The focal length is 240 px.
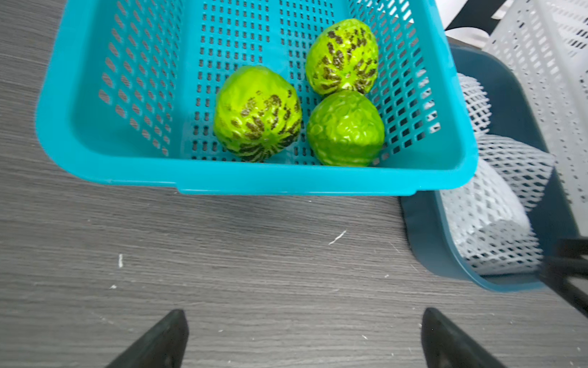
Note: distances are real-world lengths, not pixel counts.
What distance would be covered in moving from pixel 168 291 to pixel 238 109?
0.144 metres

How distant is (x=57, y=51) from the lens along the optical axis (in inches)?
4.91

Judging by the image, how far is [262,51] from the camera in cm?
28.2

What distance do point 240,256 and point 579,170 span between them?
34.3cm

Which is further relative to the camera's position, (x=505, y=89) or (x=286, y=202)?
(x=505, y=89)

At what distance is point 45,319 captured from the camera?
170mm

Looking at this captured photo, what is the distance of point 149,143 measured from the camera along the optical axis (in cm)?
18.4

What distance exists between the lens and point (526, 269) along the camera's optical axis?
0.222 meters

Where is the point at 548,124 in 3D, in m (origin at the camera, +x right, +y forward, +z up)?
(0.287, 0.264, 0.062)

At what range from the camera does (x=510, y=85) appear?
282 mm

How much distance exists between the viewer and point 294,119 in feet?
0.633

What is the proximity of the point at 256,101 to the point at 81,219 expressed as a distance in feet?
0.541

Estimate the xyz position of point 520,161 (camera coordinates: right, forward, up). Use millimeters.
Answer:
(233, 240, 21)

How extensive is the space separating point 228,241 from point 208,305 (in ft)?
0.162

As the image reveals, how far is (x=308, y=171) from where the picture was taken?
13.6cm

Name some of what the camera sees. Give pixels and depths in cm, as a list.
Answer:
- teal perforated basket [284, 186]: 13.1 cm

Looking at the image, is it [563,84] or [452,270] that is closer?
[452,270]

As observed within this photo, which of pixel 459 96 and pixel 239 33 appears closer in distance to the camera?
pixel 459 96
